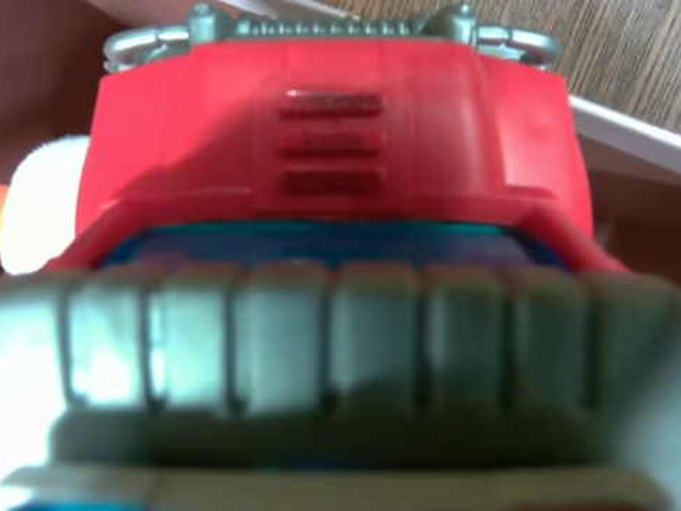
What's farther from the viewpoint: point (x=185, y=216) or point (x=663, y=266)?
point (x=663, y=266)

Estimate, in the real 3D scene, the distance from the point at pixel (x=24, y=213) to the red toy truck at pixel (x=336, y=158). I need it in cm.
9.2

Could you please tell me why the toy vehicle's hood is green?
The toy vehicle's hood is actually red, not green.

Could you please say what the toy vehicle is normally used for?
It is normally used for children's play.

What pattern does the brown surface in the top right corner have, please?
Streaky wood grain

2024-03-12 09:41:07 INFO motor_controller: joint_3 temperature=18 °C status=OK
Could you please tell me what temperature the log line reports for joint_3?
The log line reports a temperature of 18 °C for joint_3.

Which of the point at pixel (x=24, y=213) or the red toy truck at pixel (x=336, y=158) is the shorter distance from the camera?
red toy truck

